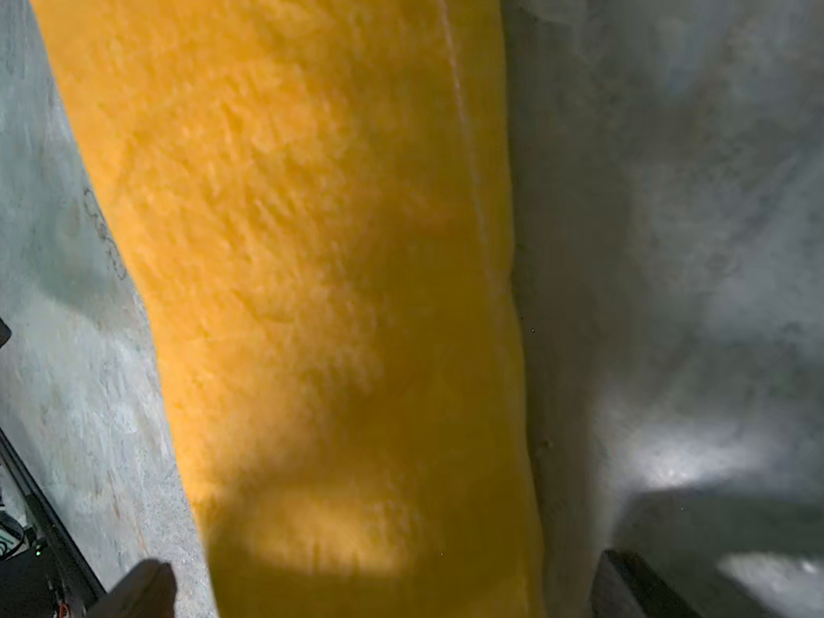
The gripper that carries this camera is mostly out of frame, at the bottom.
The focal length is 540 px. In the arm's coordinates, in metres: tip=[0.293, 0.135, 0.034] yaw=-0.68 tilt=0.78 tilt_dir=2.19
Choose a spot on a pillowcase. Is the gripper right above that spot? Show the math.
Pillowcase: at (300, 223)
Spot straight below the gripper: (371, 590)
Error right in the image ≈ -0.006 m
Error up in the image ≈ 0.062 m
Image right, in the arm's axes = (cos(yaw), sin(yaw)) = (cos(-0.68), sin(-0.68)) = (0.778, -0.629)
Image up, in the arm's axes = (-sin(yaw), cos(yaw)) = (0.629, 0.778)
Move = error right × image right + error up × image up = -0.006 × (0.778, -0.629) + 0.062 × (0.629, 0.778) = (0.034, 0.052) m
Target = tip + move = (0.293, 0.135) + (0.034, 0.052) = (0.327, 0.187) m
Length of the move = √(0.034² + 0.052²) = 0.062 m
Lined up (within 0.02 m)? 0.062 ≥ 0.02, so no
